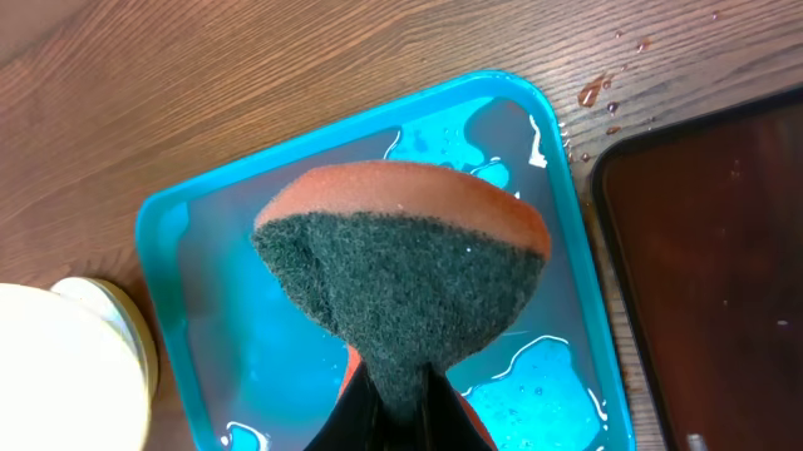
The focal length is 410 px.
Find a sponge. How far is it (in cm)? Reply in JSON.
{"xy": [403, 249], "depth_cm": 7.2}
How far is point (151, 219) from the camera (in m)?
0.413
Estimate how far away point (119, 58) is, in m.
0.415
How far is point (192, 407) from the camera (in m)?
0.424
